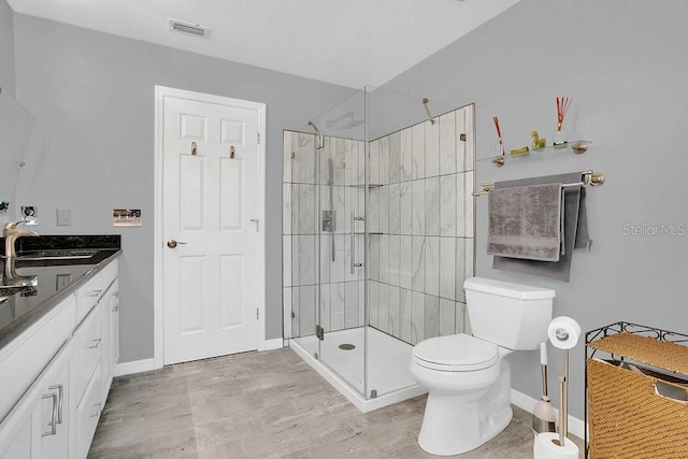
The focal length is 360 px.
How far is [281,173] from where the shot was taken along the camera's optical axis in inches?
122

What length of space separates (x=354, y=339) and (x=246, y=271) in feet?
3.56

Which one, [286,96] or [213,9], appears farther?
[286,96]

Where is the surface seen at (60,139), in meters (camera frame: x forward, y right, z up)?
(2.38, -1.90, 0.60)

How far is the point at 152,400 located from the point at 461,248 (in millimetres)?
2201

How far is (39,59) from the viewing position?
7.63 ft

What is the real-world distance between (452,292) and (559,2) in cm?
179

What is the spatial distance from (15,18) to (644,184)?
3.68 metres

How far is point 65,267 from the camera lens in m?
1.57

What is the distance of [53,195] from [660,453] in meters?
3.34

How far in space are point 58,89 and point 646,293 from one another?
355 centimetres

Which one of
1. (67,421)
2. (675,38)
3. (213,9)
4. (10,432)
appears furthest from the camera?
(213,9)

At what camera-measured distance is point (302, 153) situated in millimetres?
2971

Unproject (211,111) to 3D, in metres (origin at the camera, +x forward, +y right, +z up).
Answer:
(2.83, -1.05, 0.94)

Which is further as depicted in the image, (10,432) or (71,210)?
(71,210)

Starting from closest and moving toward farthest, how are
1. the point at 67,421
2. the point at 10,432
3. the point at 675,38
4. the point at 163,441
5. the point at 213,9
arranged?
the point at 10,432, the point at 67,421, the point at 675,38, the point at 163,441, the point at 213,9

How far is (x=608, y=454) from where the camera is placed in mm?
1301

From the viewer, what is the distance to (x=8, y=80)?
7.12 ft

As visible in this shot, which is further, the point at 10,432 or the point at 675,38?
the point at 675,38

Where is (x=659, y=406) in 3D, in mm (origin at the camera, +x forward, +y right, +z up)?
(1167, 1034, -581)

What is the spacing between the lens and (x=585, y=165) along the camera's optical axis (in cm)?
179

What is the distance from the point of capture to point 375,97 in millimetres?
2605

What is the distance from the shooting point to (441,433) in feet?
5.58
